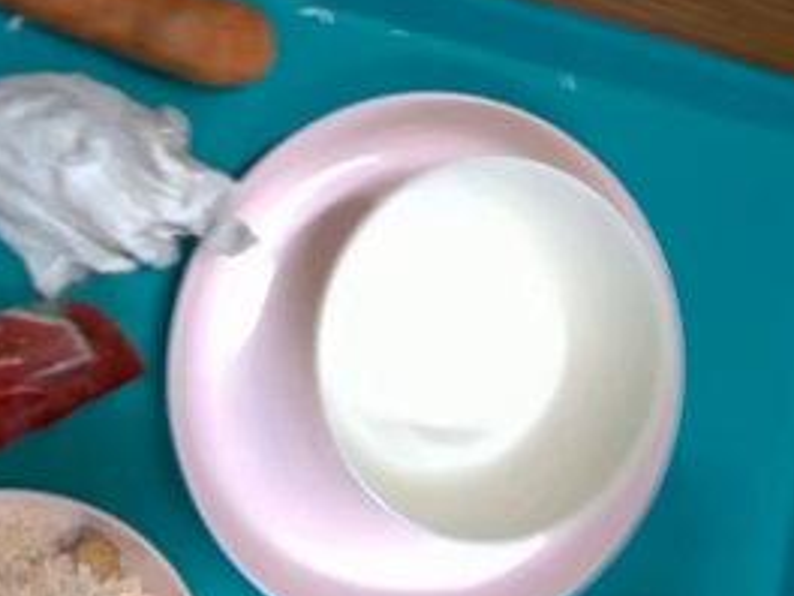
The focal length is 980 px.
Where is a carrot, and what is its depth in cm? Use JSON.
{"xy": [73, 1], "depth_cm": 28.9}
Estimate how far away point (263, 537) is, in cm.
32.6
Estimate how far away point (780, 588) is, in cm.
39.9
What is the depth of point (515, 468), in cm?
34.2
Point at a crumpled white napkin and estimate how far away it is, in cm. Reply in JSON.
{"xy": [88, 167], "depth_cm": 27.0}
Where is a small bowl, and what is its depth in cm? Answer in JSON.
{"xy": [494, 356], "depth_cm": 34.7}
